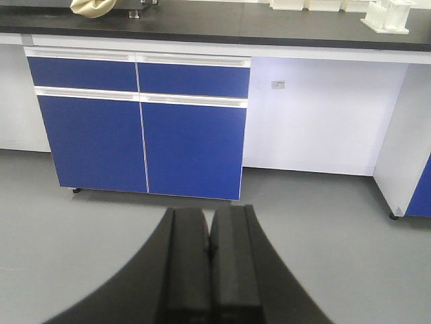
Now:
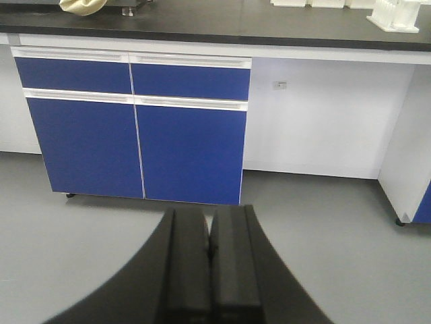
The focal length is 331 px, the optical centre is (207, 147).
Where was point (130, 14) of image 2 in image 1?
[137, 16]
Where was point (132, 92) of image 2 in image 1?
[138, 90]
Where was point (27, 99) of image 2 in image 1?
[38, 97]
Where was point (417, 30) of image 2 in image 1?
[407, 31]
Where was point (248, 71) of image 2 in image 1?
[248, 69]
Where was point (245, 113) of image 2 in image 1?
[245, 109]
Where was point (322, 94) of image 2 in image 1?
[319, 93]
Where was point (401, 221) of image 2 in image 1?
[395, 214]
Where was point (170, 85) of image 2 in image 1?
[174, 83]
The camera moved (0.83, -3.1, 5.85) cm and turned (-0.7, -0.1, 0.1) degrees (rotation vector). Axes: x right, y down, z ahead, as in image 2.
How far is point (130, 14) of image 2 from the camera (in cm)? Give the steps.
In image 1: (137, 16)
Lens distortion: small
With the camera's turn undone = (137, 16) rotated by (0.7, 0.1, -0.1) degrees = (137, 11)
Shift in x = 137 - 130 = 7 px, too small to triangulate
Depth: about 119.2 cm
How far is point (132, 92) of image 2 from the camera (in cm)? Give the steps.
In image 1: (138, 90)
Lens distortion: small
With the camera's turn undone = (138, 90) rotated by (0.7, 0.1, -0.1) degrees = (138, 86)
Shift in x = 138 - 132 = 6 px, too small to triangulate
Depth: about 112.5 cm
